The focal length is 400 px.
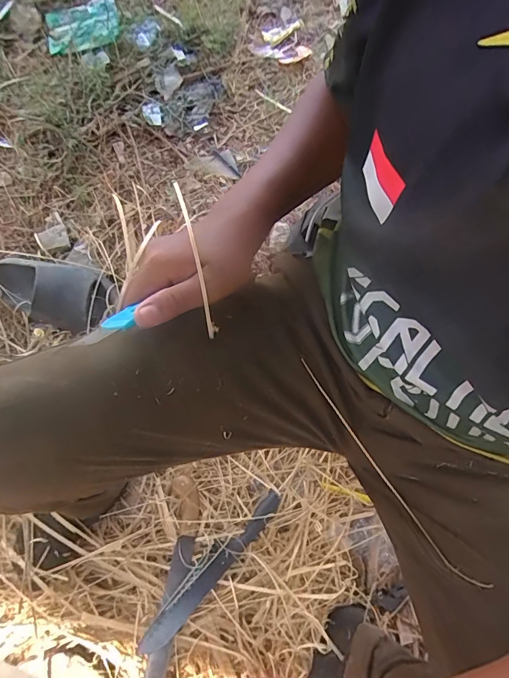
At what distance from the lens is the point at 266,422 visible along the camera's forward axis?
0.38 metres

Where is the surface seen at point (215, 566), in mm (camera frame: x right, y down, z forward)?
(-62, 365, 624)

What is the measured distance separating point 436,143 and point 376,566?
0.68 meters

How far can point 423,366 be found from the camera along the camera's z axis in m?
0.30

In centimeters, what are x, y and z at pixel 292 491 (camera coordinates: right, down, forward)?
(6.6, 26.6, 68.3)

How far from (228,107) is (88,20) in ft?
1.20

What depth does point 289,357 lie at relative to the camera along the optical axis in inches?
14.93

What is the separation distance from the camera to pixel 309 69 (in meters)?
0.87

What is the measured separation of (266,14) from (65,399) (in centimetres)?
100.6

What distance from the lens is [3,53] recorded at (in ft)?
2.81

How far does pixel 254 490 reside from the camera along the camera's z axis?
69.9cm

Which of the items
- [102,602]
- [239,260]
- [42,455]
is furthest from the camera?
[102,602]

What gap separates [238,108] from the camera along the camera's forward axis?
0.86m

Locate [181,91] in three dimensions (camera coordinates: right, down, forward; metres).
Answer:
(-0.157, -0.530, 0.862)

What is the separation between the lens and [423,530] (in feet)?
1.19

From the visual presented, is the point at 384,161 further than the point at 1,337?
No

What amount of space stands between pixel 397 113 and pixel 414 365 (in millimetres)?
170

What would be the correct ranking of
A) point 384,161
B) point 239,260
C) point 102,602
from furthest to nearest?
point 102,602
point 239,260
point 384,161

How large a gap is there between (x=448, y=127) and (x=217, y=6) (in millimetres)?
965

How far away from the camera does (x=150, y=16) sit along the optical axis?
90.6cm

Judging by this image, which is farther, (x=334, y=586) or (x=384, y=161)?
(x=334, y=586)

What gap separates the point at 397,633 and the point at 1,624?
63.0 cm

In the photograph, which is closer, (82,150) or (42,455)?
(42,455)
